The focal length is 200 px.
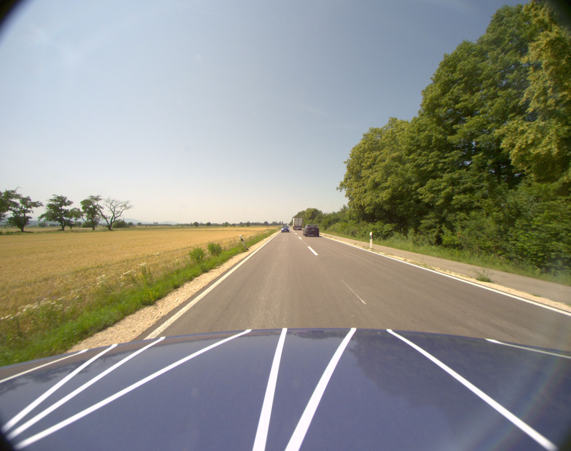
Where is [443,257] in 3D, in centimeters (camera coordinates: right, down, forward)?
(882, 177, 1131)

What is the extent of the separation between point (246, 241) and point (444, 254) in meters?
15.7

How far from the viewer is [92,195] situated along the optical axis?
246 feet

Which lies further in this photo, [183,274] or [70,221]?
[70,221]

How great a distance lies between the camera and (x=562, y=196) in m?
8.40

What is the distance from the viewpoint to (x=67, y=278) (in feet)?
23.1

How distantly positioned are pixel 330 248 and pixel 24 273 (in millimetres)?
14866

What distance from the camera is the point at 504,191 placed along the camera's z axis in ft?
29.6

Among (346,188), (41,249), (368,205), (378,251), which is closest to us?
(378,251)

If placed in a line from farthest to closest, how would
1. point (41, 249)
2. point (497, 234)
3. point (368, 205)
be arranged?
point (368, 205) > point (41, 249) > point (497, 234)

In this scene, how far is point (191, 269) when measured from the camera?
336 inches

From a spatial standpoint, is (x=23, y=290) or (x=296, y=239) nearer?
(x=23, y=290)

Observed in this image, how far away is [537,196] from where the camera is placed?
775 centimetres

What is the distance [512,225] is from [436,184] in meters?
5.05

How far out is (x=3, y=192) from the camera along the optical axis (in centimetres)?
4628

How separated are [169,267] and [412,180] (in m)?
18.2

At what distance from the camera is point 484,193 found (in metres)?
10.9

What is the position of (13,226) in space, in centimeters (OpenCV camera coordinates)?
(-7978, 31, 5955)

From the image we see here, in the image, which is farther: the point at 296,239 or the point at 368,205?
the point at 368,205

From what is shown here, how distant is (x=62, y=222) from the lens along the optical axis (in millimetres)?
71308

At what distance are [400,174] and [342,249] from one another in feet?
28.6

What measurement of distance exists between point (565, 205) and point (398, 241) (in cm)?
1039

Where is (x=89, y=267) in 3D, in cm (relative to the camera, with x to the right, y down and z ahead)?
(-841, 179, 872)
